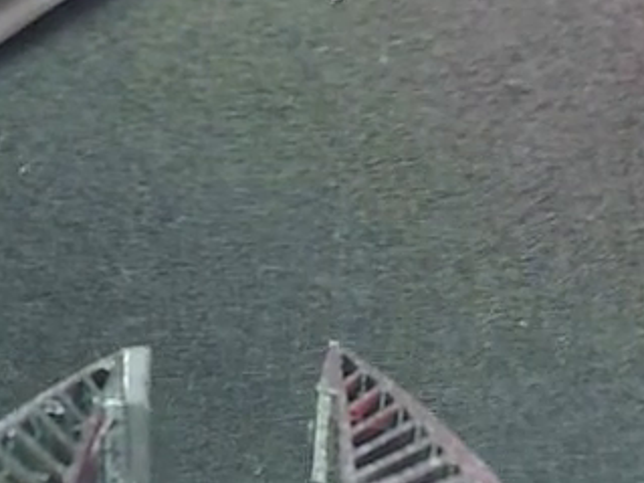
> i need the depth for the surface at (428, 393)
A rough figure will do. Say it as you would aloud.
twenty-two centimetres
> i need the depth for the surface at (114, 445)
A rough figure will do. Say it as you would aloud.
twelve centimetres
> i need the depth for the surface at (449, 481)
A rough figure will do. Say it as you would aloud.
eleven centimetres
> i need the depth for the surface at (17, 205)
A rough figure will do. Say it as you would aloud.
twenty-one centimetres
